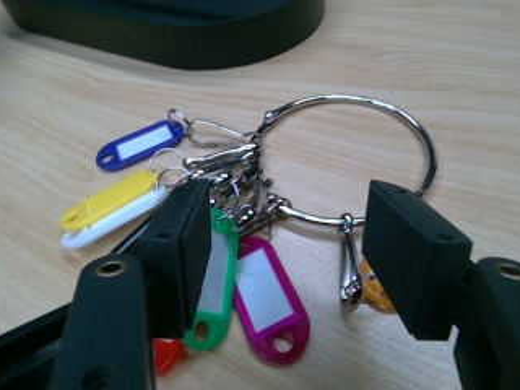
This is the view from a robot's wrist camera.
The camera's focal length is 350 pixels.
Suppose the picture is spun 180°: on which side of the magenta tag near [273, 316] does the yellow tag near [137, 184] land, left or right?
[A] left
[B] right
B
If the magenta tag near [273, 316] were perfectly sharp in this shot, would any blur on the blue tag near [127, 150] come from it being in front of the focus or behind the focus?
[A] behind the focus
[B] in front of the focus
A
Does the yellow tag near [137, 184] appear somewhere other than left of the photo's centre?
[A] yes
[B] no
B
In a mirrored copy of this image, which would be further right, the magenta tag near [273, 316] or the blue tag near [127, 150]?
[A] the blue tag
[B] the magenta tag
A
Adding atmospheric haze in post, where far objects fade toward gray, which of the blue tag near [127, 150] or the magenta tag near [273, 316] would fade more toward gray?
[A] the blue tag
[B] the magenta tag
A
